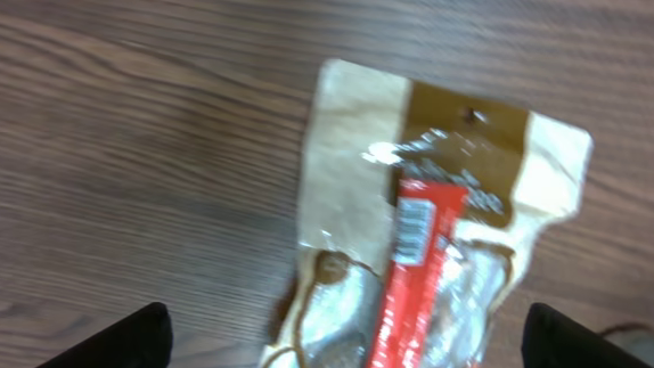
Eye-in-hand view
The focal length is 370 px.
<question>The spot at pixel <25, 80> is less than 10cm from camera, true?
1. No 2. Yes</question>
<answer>1.</answer>
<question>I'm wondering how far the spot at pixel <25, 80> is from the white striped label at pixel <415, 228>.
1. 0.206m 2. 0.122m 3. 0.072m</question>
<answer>1.</answer>
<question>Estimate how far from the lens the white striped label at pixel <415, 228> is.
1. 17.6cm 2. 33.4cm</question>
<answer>1.</answer>
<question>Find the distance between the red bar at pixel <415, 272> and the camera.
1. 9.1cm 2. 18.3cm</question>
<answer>2.</answer>
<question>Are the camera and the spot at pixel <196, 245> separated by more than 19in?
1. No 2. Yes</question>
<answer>1.</answer>
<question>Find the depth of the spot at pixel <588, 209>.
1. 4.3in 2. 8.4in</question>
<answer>2.</answer>
